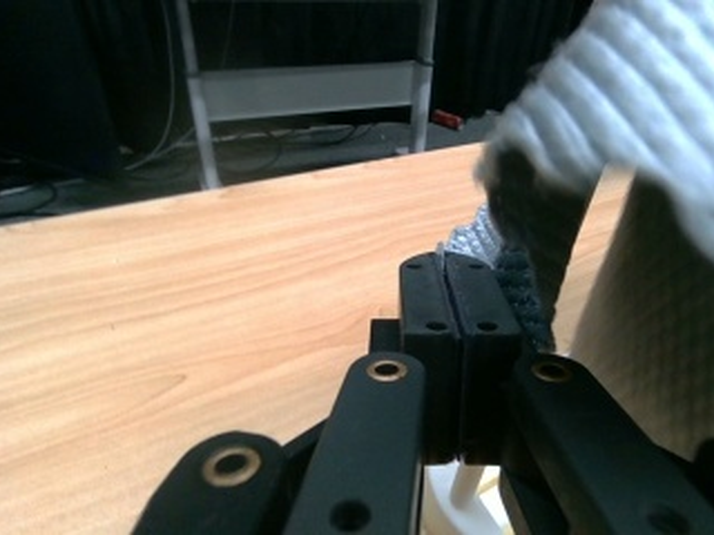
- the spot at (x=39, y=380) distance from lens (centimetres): 23
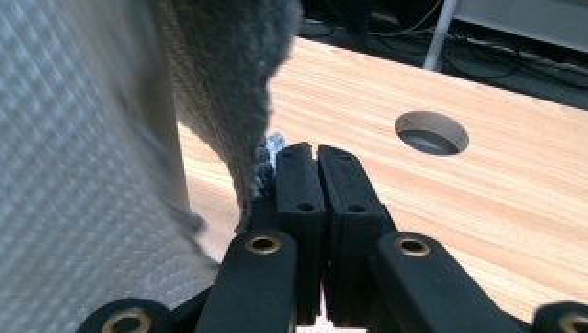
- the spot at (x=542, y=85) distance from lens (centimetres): 161
